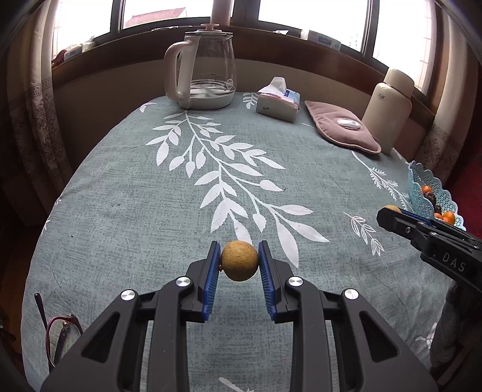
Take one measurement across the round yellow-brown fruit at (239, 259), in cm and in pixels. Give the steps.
Physical size ≈ 2.6 cm
Endpoints: (237, 281), (242, 240)
Size in the image = √((242 - 237)² + (281 - 240)²) = 41 px
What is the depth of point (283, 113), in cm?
37.4
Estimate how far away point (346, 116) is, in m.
0.380
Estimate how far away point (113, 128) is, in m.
0.273
